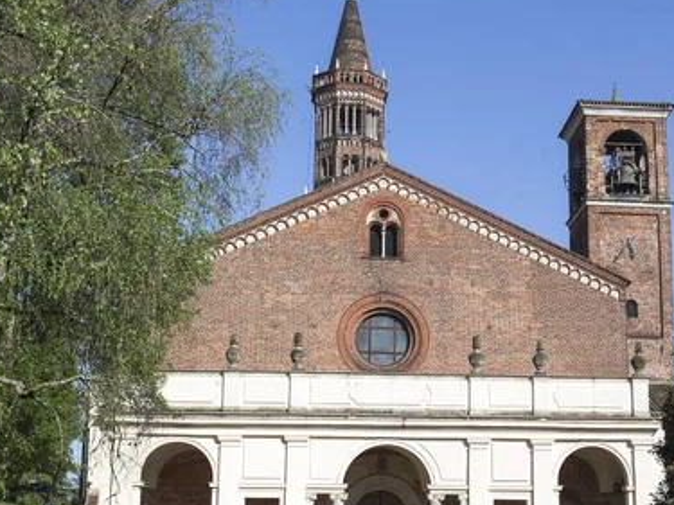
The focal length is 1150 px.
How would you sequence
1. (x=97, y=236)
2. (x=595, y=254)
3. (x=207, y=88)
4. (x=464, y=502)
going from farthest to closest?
(x=595, y=254) > (x=464, y=502) > (x=207, y=88) > (x=97, y=236)

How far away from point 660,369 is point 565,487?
5.91m

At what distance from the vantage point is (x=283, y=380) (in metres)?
29.1

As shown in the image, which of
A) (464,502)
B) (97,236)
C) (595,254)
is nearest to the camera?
(97,236)

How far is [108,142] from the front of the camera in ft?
51.6

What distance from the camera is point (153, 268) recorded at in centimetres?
1580

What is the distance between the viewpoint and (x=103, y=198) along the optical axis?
51.0ft

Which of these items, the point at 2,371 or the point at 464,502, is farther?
the point at 464,502

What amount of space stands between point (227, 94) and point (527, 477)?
49.3 feet

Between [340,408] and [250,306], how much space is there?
194 inches

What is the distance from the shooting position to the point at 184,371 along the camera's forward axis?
2971 centimetres

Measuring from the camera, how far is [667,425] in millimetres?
23791

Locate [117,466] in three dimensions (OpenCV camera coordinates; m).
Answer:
(-5.39, 5.26, 28.35)

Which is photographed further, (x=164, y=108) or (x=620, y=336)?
(x=620, y=336)

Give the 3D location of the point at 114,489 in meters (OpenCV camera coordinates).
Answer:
(-5.41, 5.77, 28.02)

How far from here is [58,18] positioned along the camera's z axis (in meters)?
14.6

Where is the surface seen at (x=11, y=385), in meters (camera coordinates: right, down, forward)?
(-4.12, 1.69, 14.69)

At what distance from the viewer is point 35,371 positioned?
1908cm

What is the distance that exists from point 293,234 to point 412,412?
695 cm

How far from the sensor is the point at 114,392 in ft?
51.8

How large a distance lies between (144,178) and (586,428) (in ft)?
54.3

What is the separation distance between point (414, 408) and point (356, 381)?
1.61 metres

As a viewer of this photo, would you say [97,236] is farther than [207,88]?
No
